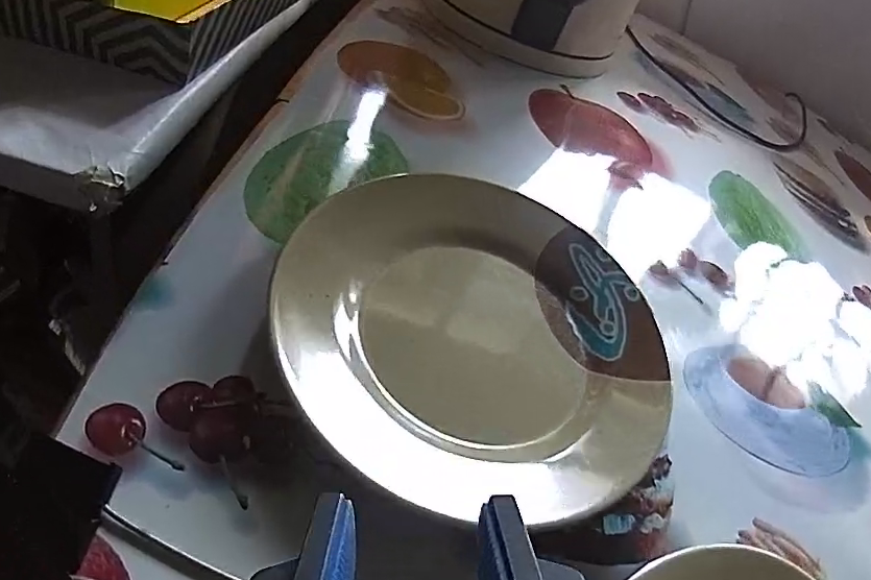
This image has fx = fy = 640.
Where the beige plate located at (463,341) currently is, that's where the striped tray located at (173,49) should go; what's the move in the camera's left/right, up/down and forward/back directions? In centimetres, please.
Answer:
13.2 cm right; 14.2 cm down; 4.3 cm back
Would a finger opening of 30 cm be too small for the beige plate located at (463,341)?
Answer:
No
